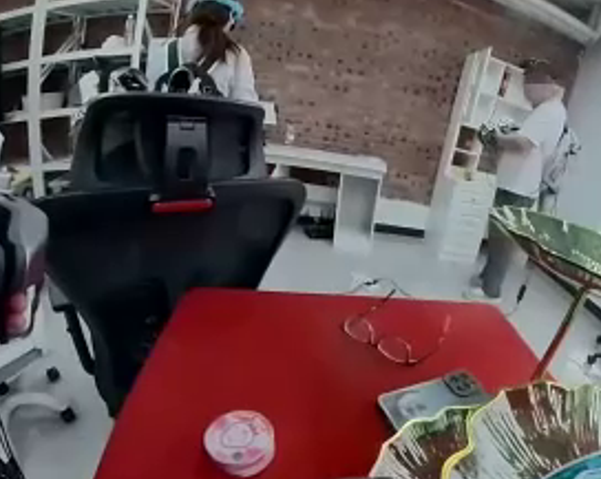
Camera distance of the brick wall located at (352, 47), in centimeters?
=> 310.1 cm
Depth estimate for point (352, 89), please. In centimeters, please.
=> 322.7 cm
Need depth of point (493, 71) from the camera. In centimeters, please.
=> 274.7 cm
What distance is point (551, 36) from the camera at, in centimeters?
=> 275.5 cm
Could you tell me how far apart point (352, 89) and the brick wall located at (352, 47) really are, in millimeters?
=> 390 mm
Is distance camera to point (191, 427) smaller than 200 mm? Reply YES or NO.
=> NO
